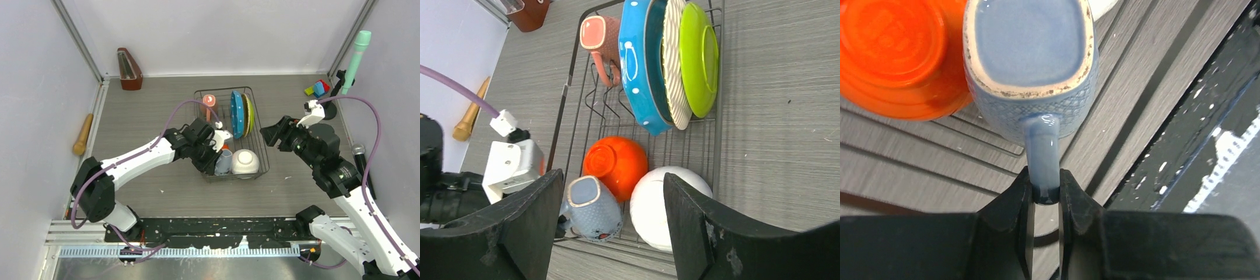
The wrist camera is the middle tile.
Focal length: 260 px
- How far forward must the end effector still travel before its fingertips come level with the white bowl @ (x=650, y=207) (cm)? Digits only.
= 6.9
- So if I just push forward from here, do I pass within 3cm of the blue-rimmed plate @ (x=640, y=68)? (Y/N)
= N
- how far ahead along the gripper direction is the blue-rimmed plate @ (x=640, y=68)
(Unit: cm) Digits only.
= 17.0
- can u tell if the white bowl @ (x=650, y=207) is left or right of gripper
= right
